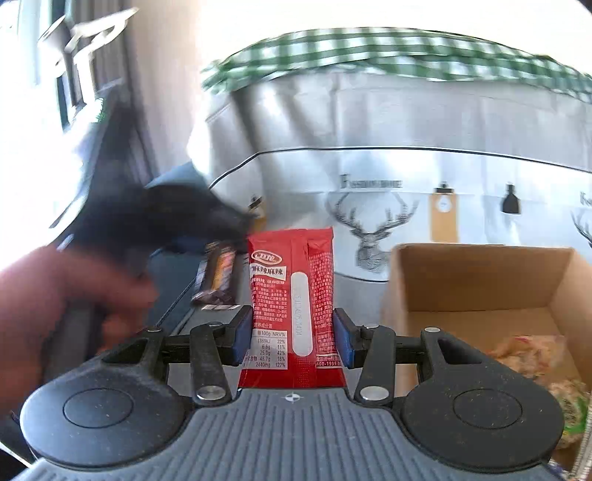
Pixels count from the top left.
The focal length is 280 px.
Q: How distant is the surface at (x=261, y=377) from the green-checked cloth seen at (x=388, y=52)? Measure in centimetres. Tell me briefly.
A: 62.9 cm
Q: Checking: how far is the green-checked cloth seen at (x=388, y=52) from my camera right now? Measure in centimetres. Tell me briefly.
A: Estimated at 45.7 cm.
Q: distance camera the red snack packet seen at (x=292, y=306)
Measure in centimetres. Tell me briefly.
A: Somewhere near 12.2 cm.
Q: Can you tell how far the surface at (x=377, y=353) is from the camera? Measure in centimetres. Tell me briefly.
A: 7.6 cm from the camera.
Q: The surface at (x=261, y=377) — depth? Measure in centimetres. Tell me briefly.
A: Depth: 10.9 cm.
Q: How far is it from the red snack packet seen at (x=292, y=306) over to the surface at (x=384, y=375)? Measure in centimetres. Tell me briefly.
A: The distance is about 6.4 cm.
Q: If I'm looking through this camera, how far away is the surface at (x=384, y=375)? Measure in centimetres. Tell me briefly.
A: I'd estimate 6.4 cm.
